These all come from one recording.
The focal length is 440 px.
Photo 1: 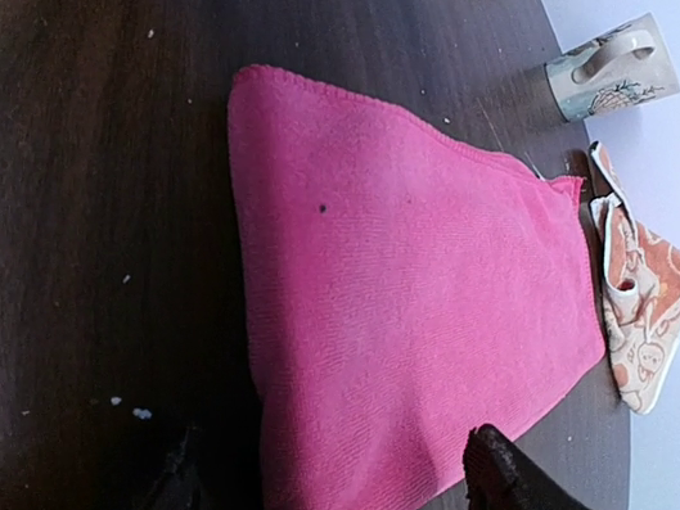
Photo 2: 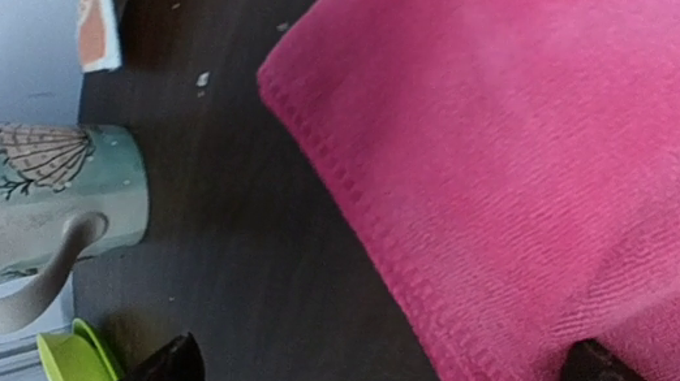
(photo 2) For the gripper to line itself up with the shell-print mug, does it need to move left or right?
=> left
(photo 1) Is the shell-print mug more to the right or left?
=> right
